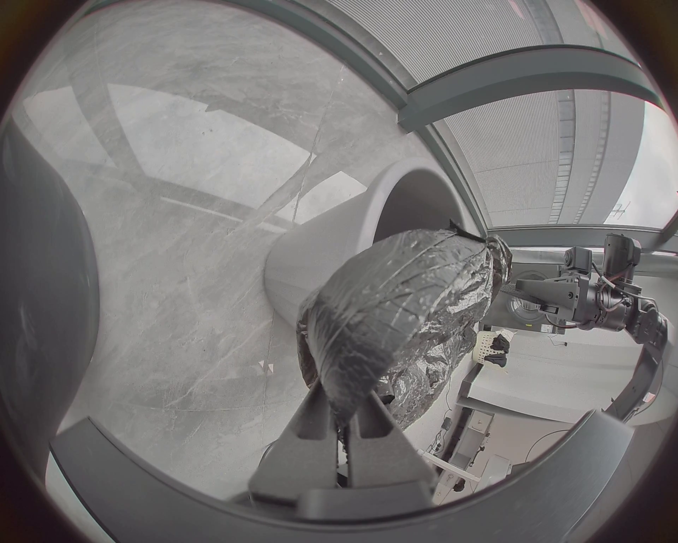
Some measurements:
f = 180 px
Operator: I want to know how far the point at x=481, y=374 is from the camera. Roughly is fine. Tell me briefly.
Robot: The depth is 1.21 meters.
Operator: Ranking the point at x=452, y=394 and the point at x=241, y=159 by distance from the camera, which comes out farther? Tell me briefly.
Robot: I'd go with the point at x=452, y=394.
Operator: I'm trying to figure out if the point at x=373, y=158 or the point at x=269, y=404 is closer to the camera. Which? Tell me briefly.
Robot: The nearer one is the point at x=269, y=404.
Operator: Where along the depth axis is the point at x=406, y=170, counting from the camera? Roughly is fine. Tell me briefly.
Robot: Estimated at 0.11 meters.
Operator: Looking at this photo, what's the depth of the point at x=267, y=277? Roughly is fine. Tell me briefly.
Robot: Approximately 0.27 meters.
